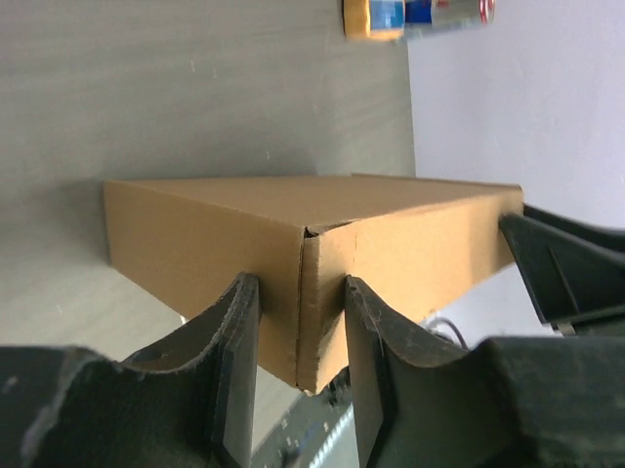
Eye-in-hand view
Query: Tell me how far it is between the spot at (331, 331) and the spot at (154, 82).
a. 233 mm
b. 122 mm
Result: a
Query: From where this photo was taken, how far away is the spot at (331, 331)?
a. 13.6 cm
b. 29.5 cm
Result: a
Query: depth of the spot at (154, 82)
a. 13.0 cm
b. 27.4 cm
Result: b
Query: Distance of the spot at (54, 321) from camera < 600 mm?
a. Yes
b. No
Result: a
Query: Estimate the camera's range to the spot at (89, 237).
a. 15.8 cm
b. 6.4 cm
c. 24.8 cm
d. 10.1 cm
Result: c
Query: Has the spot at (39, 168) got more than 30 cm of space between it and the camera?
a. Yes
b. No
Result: b
